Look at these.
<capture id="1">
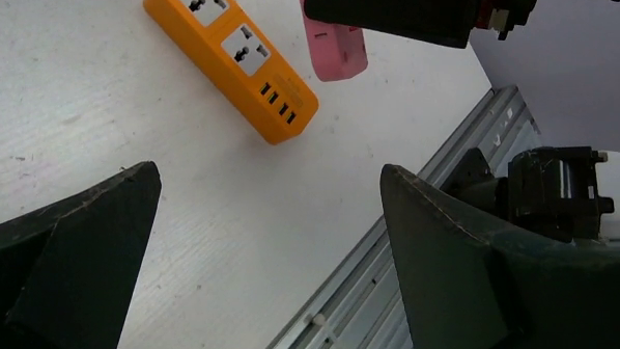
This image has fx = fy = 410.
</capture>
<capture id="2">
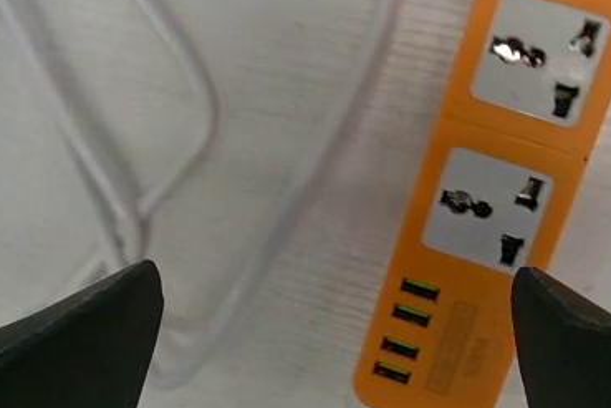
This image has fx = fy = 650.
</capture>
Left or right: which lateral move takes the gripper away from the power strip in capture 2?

left

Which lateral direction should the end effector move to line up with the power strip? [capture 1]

left

